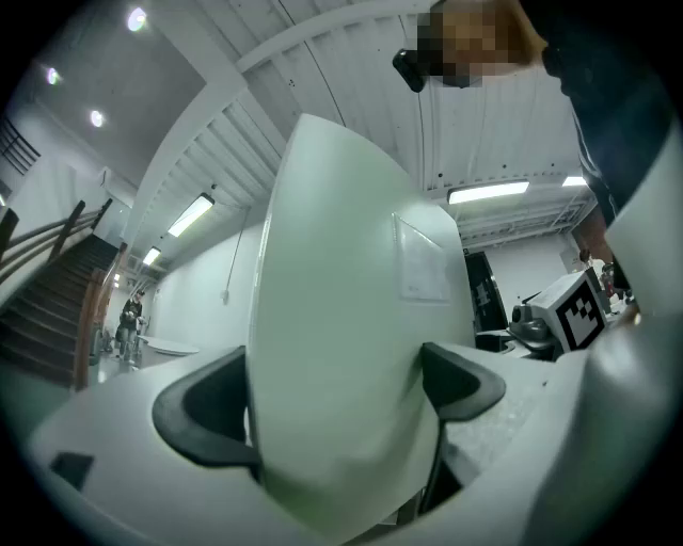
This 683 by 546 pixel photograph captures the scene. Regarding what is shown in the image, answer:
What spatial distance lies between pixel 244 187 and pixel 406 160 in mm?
2111

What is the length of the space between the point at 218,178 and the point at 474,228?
5165 mm

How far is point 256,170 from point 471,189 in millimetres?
2629

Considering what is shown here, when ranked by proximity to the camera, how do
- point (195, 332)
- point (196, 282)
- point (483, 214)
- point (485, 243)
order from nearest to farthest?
point (195, 332)
point (196, 282)
point (483, 214)
point (485, 243)

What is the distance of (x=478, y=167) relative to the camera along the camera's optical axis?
1706 mm

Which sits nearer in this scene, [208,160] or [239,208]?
[208,160]

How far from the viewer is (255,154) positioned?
1.43 m

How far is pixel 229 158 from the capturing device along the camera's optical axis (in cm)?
141.5

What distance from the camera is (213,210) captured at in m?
1.99

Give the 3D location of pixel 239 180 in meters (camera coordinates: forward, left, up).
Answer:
(1.704, 1.301, 1.150)

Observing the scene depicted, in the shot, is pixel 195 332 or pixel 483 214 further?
pixel 483 214

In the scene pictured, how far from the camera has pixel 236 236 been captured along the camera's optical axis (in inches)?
75.68

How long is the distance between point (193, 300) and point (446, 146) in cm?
399.3

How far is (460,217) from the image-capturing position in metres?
2.90

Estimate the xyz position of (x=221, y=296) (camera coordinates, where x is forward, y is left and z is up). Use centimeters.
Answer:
(153.8, 133.2, -29.8)

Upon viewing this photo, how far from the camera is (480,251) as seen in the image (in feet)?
13.95

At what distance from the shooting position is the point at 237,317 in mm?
1365

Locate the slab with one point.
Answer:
(342, 321)
